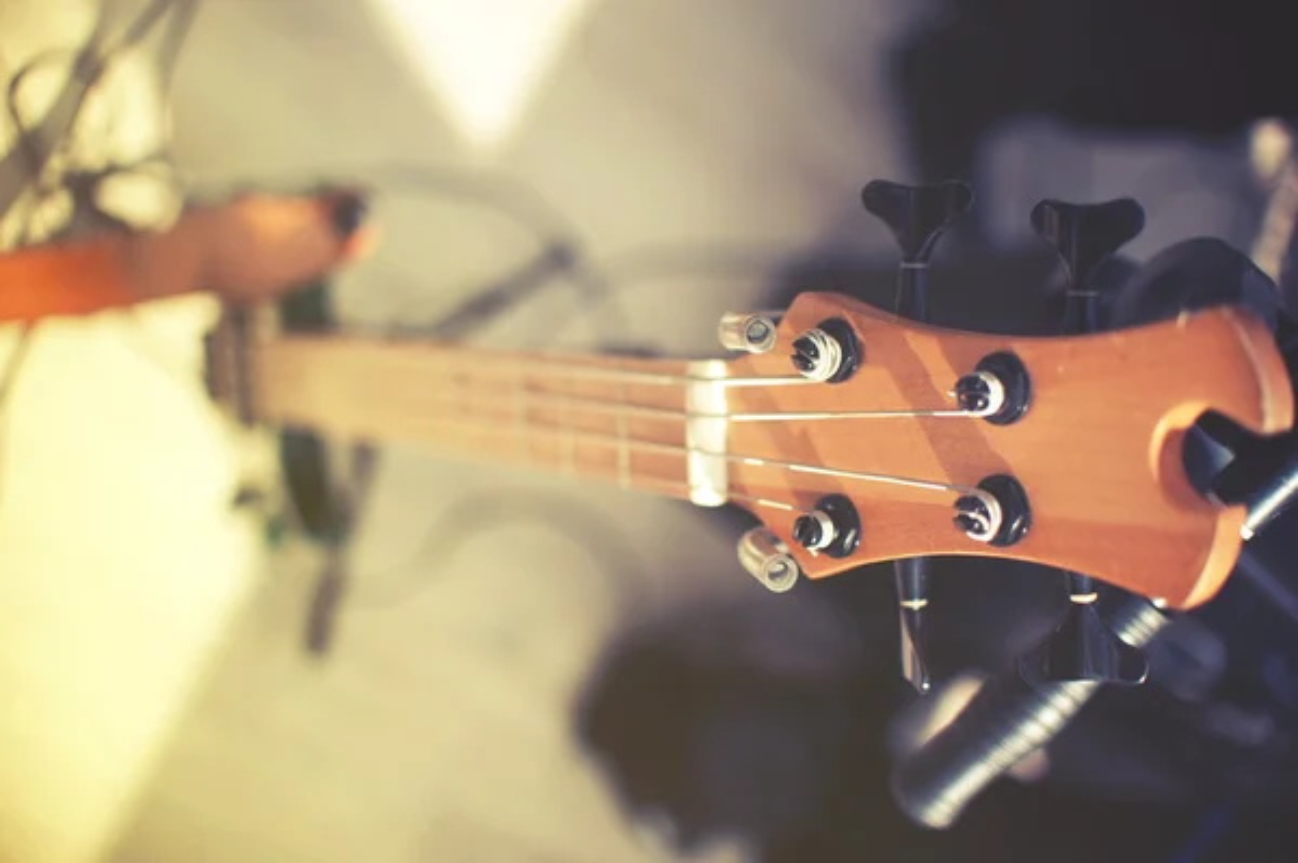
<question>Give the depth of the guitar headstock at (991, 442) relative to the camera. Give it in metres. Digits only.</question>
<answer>0.378</answer>
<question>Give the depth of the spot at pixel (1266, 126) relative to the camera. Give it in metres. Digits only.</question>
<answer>0.571</answer>
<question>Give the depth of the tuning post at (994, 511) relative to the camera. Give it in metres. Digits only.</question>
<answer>0.368</answer>
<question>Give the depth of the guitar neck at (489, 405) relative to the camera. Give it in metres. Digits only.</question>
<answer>0.541</answer>
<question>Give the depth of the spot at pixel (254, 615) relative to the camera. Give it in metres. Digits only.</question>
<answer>0.756</answer>
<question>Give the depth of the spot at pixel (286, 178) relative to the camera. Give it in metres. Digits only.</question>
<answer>0.705</answer>
